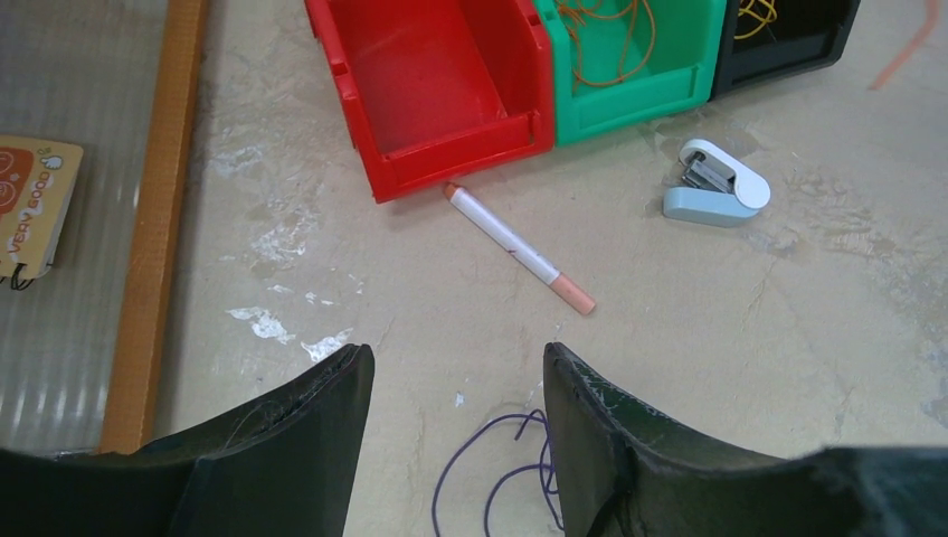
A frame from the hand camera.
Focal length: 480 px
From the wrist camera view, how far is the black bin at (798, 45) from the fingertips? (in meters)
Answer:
I'd put it at 0.363 metres.
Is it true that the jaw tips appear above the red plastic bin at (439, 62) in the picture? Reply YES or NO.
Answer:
NO.
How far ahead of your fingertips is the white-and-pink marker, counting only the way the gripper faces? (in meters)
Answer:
Estimated 0.167 metres.
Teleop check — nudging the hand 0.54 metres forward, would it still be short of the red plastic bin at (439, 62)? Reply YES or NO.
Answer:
NO
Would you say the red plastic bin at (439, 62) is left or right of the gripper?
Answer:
The answer is left.
